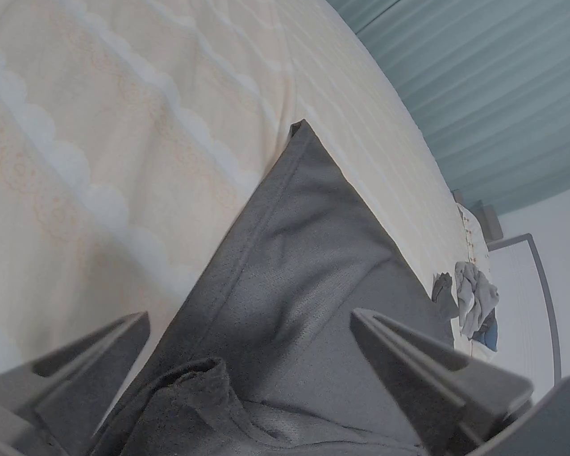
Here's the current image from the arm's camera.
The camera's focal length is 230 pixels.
The z-distance from the camera to the spot at 427,87 is 1147 millimetres.
The Euclidean distance from the spot at 134,266 to the spot at 427,87 measures 1652 millimetres.
From where the picture was taken, the spot at 134,22 is about 111 millimetres away.
Taking depth into account, the spot at 150,385 and the spot at 134,22 are 236 millimetres apart.
